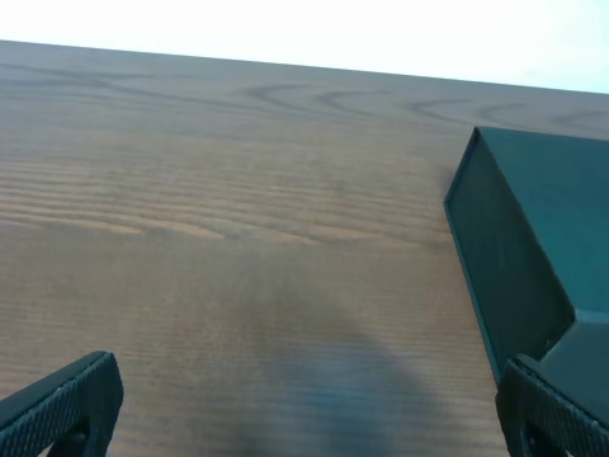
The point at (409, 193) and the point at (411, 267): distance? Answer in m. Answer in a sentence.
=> The 3D distance between the point at (409, 193) and the point at (411, 267) comes to 0.095 m.
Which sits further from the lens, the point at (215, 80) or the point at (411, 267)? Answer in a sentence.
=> In this photo, of the point at (411, 267) and the point at (215, 80), the more distant one is the point at (215, 80).
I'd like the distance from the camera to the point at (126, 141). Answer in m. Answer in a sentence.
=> From where the picture was taken, the point at (126, 141) is about 0.407 m away.
